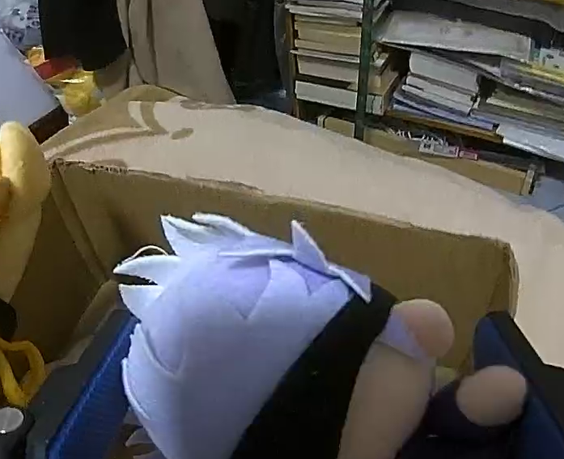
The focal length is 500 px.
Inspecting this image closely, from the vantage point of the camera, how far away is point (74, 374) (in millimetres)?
90

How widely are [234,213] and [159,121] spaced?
1.044 ft

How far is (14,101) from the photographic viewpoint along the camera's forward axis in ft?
3.70

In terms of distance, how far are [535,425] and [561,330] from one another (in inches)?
9.79

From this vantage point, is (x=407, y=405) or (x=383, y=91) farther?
(x=383, y=91)

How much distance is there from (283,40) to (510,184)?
23.02 inches

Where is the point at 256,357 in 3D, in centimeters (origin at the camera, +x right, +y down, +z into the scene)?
(-0.5, 2.3, 8.7)

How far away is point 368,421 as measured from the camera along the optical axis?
0.09 metres

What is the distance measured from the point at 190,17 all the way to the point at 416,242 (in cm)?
93.6

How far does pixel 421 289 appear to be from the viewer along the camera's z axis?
0.737ft

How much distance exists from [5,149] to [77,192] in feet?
0.39

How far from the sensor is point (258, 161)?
1.439 ft

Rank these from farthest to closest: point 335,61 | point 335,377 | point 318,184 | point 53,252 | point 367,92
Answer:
1. point 335,61
2. point 367,92
3. point 318,184
4. point 53,252
5. point 335,377

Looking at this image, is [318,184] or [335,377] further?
[318,184]

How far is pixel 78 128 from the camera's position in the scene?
0.53 m

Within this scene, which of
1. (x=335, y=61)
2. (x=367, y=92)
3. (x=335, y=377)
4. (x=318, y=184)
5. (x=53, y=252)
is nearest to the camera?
(x=335, y=377)

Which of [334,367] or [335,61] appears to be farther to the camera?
[335,61]

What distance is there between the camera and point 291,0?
3.059 feet

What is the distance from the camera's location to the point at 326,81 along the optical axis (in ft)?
3.41

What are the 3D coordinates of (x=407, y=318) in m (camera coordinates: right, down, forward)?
(0.024, 0.018, 0.094)

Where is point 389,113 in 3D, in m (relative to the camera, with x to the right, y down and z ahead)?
(0.228, -0.245, 1.024)

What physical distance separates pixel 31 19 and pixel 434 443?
114.8 centimetres

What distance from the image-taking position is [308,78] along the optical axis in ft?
3.48
